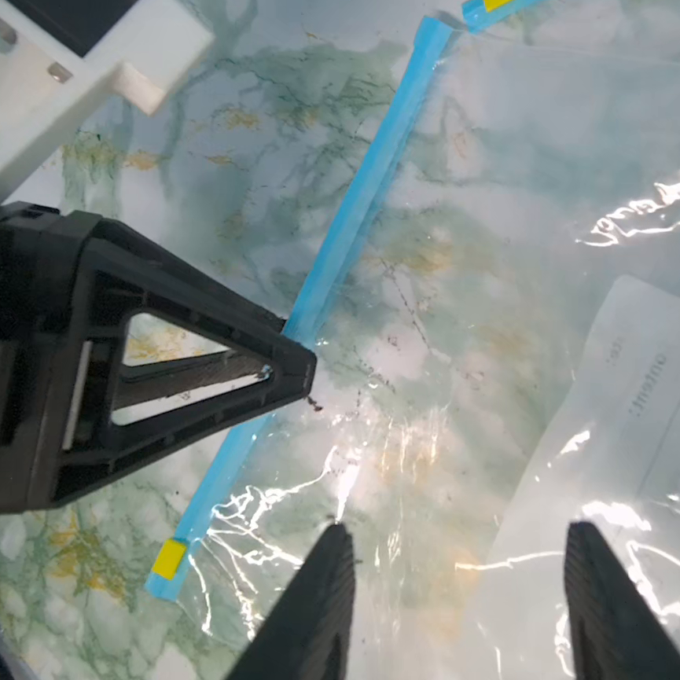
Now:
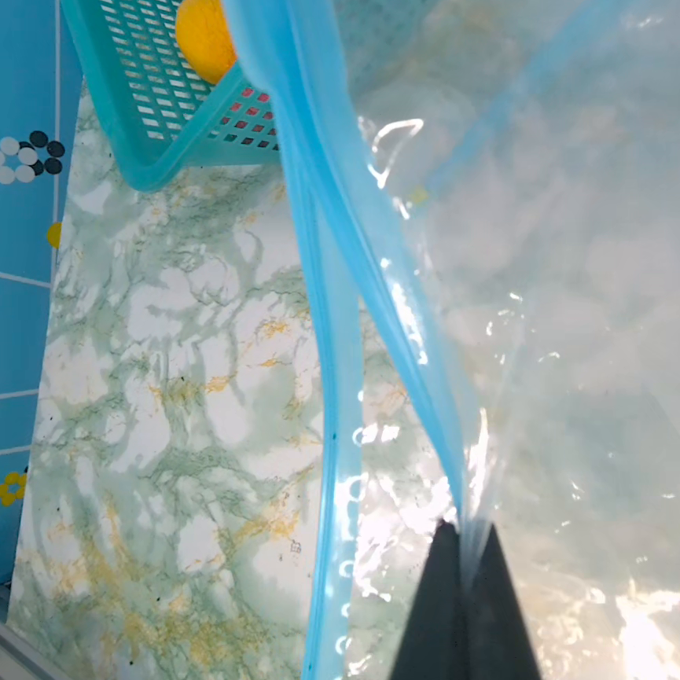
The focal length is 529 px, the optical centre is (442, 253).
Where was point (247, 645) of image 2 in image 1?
hidden
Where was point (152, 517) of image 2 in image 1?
hidden
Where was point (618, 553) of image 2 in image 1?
hidden
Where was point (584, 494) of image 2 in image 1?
[582, 466]
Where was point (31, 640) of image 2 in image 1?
out of view
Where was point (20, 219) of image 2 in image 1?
out of view
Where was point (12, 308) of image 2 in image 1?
out of view
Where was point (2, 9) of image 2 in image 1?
out of view
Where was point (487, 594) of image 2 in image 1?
on the gripper
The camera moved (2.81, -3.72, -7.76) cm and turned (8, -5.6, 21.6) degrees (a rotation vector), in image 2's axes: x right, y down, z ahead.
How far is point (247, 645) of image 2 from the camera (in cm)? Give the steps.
Match in image 1: hidden, so can't triangulate
Depth ≈ 34.2 cm
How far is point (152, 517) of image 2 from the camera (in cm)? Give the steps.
Match in image 1: hidden, so can't triangulate
Depth ≈ 40.3 cm
